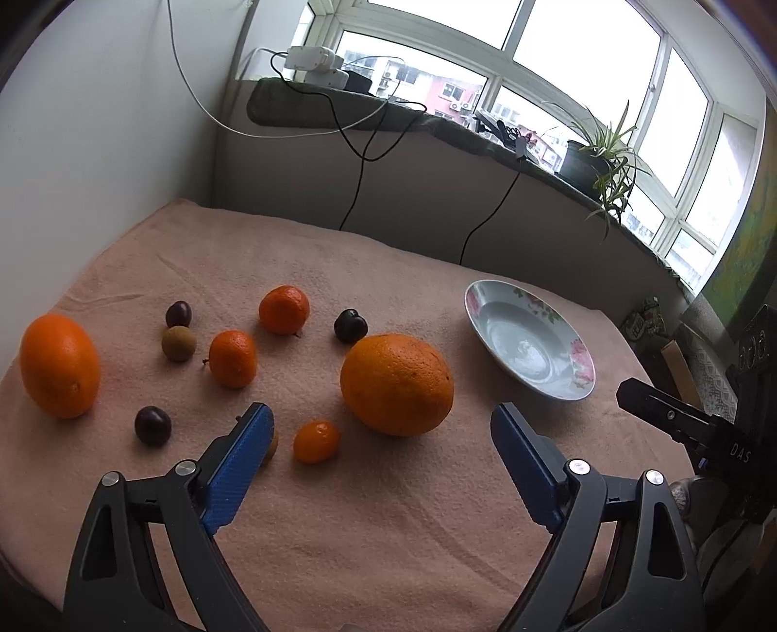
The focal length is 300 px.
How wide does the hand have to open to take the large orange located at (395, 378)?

67 mm

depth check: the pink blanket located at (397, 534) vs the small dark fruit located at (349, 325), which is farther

the small dark fruit

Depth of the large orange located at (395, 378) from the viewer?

157 mm

